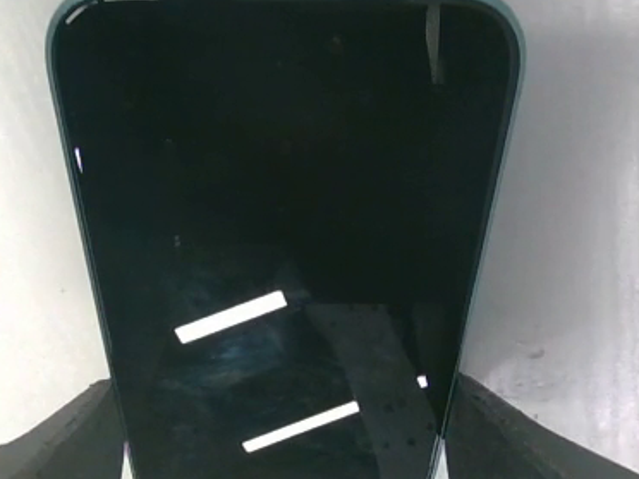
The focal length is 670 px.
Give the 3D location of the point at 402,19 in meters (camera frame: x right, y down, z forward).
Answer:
(0.012, -0.032, 0.103)

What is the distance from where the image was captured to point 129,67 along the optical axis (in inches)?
4.18

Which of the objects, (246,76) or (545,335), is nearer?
(246,76)

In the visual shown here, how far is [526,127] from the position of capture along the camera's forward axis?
0.12 m

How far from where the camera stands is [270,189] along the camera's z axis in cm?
11.5

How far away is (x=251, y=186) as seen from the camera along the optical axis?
0.376ft

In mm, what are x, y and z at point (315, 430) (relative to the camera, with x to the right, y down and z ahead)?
(-1, 41, 140)

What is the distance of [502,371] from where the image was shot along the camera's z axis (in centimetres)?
14.4

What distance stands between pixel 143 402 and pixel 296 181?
0.198 feet

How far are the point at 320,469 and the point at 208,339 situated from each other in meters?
0.04

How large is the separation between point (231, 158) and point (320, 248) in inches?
0.87

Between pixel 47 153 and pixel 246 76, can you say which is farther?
pixel 47 153

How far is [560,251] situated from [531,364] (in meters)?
0.03

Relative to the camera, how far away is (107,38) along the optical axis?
0.10m

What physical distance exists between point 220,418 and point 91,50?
7.6 centimetres

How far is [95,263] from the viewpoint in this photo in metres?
0.12

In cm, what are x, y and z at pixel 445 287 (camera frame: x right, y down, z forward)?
(2.3, 0.9, 12.4)

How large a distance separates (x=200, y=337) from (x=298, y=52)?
2.24 inches

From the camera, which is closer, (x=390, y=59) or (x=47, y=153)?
(x=390, y=59)

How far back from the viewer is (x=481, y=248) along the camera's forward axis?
0.12 metres

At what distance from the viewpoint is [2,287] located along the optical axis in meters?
0.17
